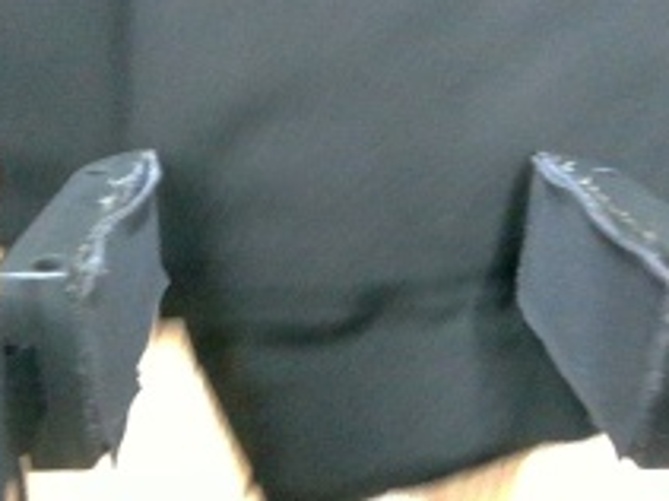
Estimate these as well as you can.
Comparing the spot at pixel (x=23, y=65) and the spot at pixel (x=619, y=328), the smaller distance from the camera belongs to the spot at pixel (x=619, y=328).
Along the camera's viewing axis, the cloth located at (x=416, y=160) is 4 inches out.
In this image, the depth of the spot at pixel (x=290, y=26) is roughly 5 inches.
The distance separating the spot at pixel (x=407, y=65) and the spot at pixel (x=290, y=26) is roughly 1 inch.
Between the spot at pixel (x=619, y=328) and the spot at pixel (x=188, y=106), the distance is 3 inches.
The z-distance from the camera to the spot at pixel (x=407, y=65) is 5 inches.
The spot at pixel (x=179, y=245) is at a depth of 5 inches.
